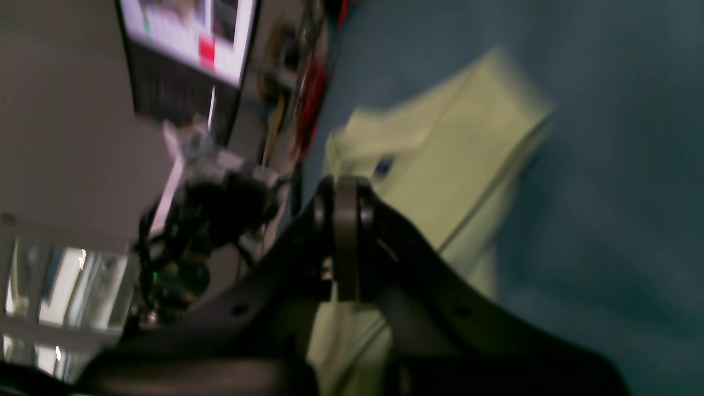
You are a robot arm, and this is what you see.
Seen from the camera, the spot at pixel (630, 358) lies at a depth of 0.077 meters.
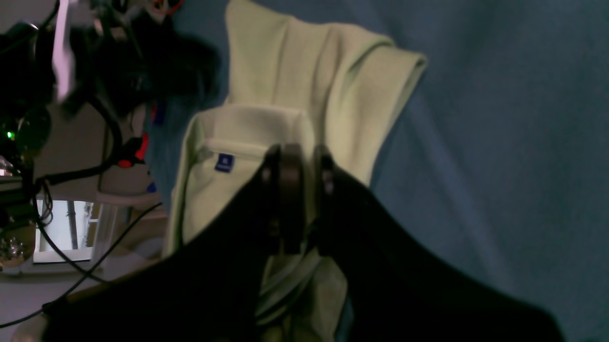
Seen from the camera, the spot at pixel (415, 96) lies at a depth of 0.106 meters.
